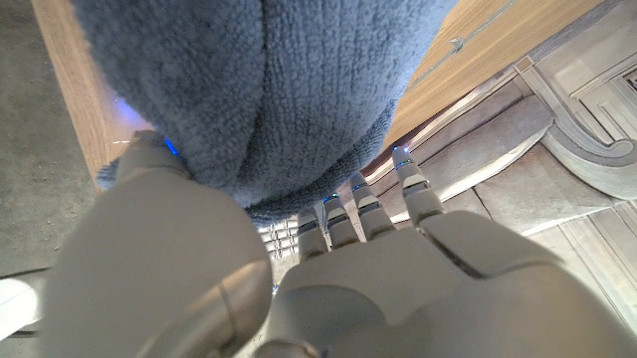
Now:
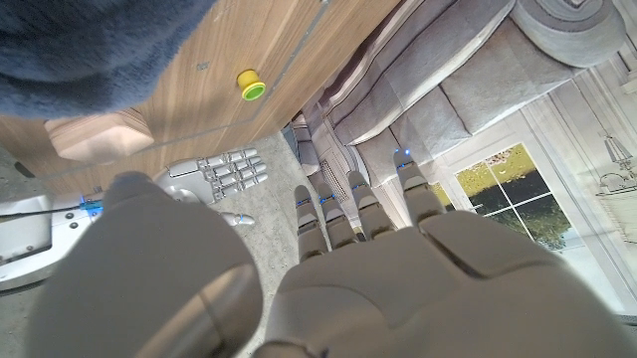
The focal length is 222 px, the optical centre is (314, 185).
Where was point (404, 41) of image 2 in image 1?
[439, 144]
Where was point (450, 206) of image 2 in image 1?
hidden
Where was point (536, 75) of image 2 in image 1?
[573, 196]
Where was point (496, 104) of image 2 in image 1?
[532, 216]
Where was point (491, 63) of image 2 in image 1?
[524, 177]
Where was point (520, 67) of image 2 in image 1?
[555, 186]
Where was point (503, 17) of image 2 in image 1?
[534, 142]
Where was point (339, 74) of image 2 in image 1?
[374, 160]
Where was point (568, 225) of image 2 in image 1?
out of view
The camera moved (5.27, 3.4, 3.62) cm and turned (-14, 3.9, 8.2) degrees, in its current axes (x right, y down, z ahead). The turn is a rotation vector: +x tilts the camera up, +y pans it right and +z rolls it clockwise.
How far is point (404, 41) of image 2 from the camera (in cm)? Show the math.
In image 1: (439, 144)
Lens distortion: small, but non-square pixels can throw off triangulation
Depth by eye ≈ 56.7 cm
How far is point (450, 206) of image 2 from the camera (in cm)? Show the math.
In image 1: hidden, so can't triangulate
Depth by eye ≈ 62.2 cm
